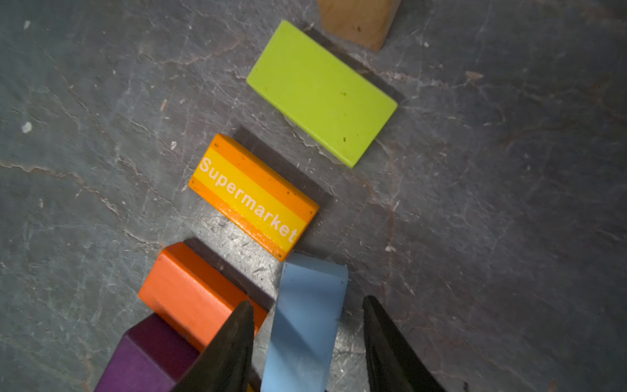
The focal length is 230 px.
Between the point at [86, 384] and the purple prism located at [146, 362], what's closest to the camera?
The purple prism located at [146, 362].

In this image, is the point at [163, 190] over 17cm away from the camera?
No.

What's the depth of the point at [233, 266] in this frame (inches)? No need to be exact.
5in.

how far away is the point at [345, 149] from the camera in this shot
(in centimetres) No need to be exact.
9cm.

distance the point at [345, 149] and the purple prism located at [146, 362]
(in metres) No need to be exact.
0.12m.

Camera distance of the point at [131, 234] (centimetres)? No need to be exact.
13cm.

